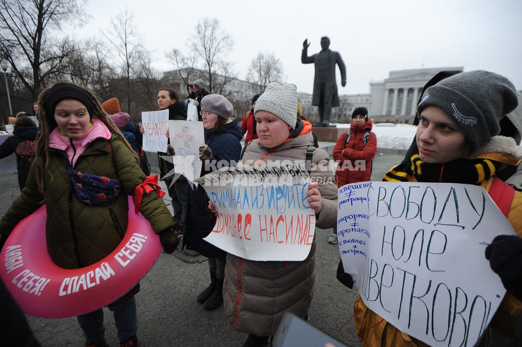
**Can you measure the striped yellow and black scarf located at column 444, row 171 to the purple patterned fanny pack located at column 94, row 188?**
1.32 m

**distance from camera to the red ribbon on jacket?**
1.33 m

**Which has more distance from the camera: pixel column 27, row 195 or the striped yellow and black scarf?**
pixel column 27, row 195

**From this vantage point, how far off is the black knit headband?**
1.24 m

